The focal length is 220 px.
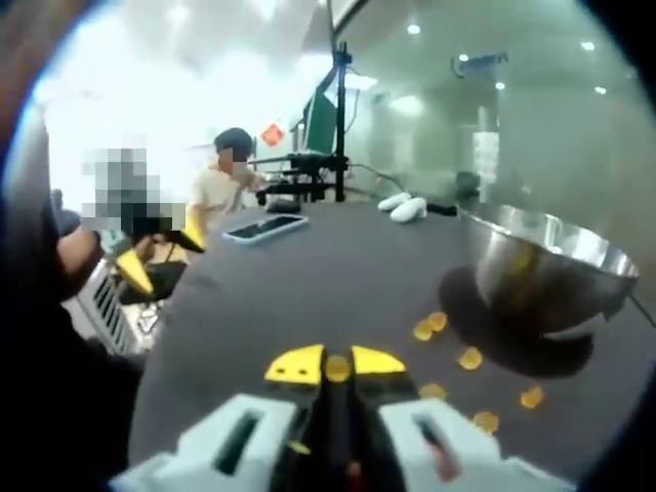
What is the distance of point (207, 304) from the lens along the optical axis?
0.17 meters

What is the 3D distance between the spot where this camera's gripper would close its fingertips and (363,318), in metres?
0.04

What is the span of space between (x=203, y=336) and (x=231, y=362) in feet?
0.12

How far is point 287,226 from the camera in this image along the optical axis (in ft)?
1.29

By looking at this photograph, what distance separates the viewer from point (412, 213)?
46.8 cm

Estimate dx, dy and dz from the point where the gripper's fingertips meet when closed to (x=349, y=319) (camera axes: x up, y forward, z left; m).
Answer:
(-0.001, 0.038, 0.002)

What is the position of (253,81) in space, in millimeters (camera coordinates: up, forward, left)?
(2504, 2328, 1246)

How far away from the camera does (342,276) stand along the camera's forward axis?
233mm

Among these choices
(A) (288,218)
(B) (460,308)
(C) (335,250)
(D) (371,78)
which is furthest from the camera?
(D) (371,78)

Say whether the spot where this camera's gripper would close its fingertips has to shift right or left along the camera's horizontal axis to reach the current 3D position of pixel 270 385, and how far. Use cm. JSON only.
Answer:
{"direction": "left", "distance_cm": 3.6}

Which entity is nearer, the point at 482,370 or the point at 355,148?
the point at 482,370

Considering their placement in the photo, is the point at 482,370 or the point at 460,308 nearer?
the point at 482,370

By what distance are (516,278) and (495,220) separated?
0.12m

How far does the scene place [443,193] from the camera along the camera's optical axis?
70.5 cm

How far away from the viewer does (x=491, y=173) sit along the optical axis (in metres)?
0.49

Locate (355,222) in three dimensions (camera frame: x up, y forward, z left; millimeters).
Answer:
(55, 459, -39)

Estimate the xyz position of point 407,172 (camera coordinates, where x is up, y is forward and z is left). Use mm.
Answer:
(338, 882, -312)

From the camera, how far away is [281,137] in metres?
3.18

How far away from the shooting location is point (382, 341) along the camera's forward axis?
14.1 centimetres

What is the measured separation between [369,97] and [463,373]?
1338 millimetres

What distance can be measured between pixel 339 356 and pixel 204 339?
0.10m

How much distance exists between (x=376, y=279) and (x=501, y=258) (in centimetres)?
14.0

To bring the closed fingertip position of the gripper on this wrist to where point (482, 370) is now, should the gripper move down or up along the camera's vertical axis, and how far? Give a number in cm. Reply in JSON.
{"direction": "down", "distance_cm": 2.6}

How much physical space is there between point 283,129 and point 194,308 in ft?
11.90

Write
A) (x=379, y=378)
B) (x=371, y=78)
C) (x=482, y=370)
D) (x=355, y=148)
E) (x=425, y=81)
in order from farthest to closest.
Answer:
(x=355, y=148)
(x=371, y=78)
(x=425, y=81)
(x=482, y=370)
(x=379, y=378)

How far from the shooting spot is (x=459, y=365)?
11.2 cm

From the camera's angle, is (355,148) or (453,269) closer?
(453,269)
